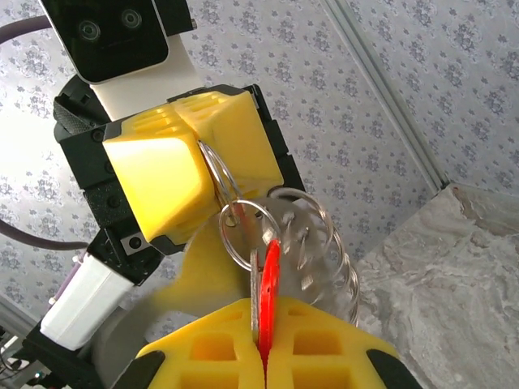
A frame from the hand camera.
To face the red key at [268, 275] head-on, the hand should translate 0 centimeters right and 2 centimeters up.
